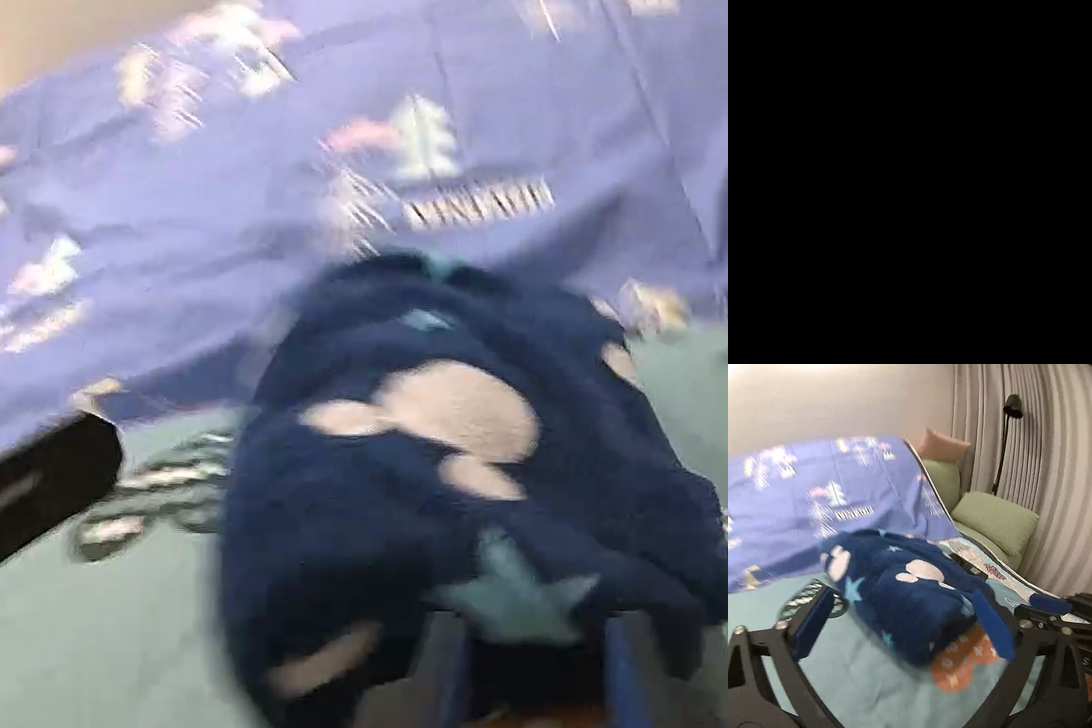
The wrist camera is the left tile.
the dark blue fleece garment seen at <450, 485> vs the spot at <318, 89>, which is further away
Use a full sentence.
Depth comparison of the dark blue fleece garment seen at <450, 485> and the spot at <318, 89>: the farther is the spot at <318, 89>.
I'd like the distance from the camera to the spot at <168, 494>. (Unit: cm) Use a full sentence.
Measured from the camera, the spot at <168, 494> is 38.2 cm away.
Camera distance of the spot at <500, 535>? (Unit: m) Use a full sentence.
Looking through the camera, the spot at <500, 535> is about 0.176 m away.
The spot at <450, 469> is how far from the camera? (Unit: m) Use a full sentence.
The camera is separated from the spot at <450, 469> by 0.202 m.
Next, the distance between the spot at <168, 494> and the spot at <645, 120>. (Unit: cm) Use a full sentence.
From the spot at <168, 494> to the spot at <645, 120> it is 75.2 cm.
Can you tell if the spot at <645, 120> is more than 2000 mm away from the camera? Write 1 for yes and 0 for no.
0
